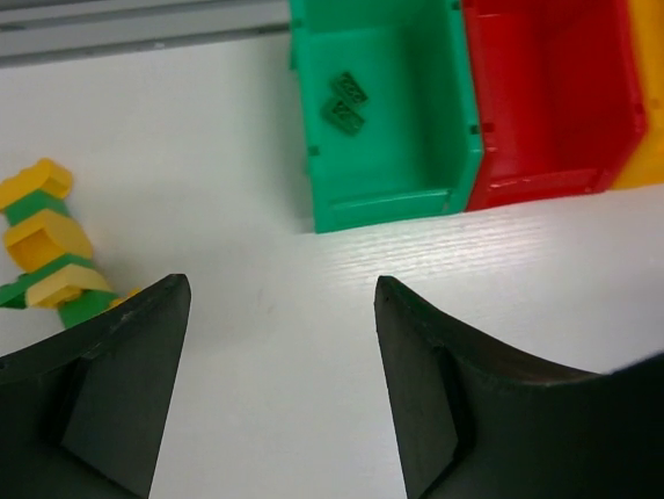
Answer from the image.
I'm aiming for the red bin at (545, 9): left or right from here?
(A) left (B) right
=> B
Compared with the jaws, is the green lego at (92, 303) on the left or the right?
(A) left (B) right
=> A
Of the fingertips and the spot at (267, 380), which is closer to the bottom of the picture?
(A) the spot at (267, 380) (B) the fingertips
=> A
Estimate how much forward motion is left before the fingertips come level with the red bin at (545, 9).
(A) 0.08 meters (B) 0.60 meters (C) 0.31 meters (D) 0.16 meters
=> C
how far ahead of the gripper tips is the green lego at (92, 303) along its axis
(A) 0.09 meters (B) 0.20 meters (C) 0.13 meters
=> A
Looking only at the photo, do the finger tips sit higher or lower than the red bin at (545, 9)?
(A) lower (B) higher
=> A
